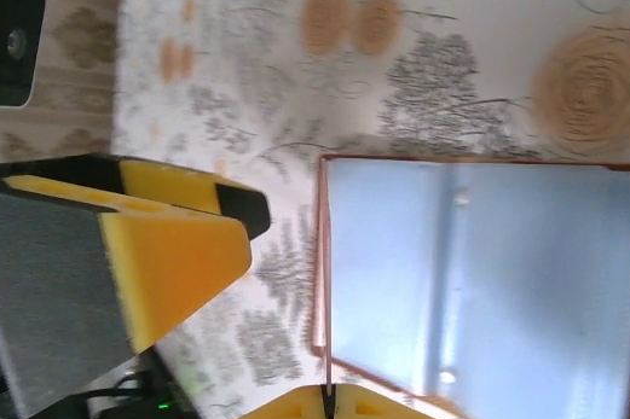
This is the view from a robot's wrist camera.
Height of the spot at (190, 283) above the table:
0.11 m.
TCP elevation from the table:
0.10 m.
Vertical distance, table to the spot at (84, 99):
0.02 m.
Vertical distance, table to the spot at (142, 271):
0.12 m.
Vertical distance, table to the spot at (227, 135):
0.00 m.
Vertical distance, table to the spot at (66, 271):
0.14 m.
